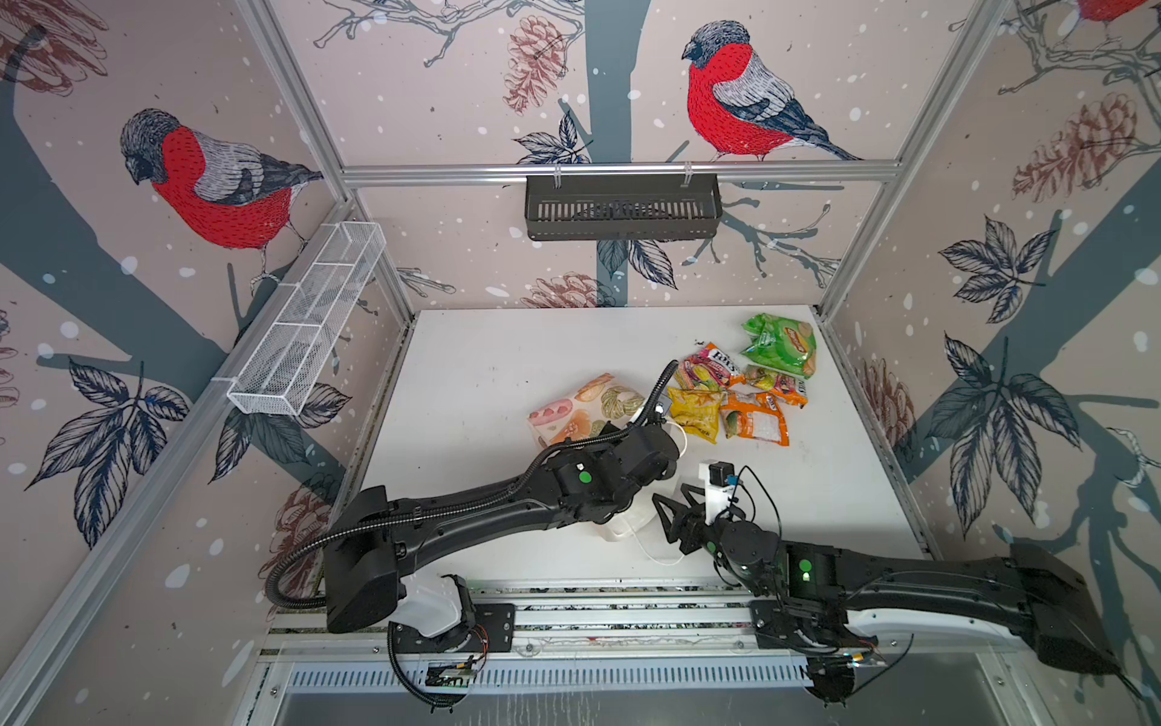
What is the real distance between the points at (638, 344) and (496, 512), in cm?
73.8
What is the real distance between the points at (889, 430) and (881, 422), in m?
0.032
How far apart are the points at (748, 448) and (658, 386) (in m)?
0.519
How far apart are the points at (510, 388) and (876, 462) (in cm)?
83.5
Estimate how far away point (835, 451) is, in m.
0.962
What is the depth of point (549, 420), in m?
0.870
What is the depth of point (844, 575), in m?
0.557
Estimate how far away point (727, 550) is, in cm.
56.9
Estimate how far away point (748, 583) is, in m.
0.606
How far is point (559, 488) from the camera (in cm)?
51.1
